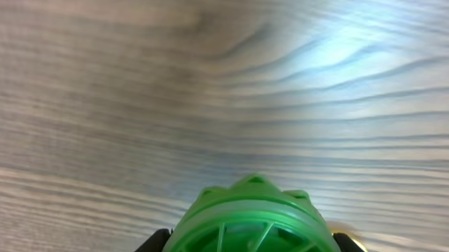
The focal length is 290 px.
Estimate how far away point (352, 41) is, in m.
0.161
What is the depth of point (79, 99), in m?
0.176
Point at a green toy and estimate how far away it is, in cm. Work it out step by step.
Location: (251, 248)
Edges: (170, 237), (332, 237)
Apparent span = 332 - 170 = 162 px
Physical span ~ 4.3 cm
Distance = focal length * physical span / apparent span = 290 * 4.3 / 162 = 7.7 cm
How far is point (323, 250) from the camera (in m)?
0.074
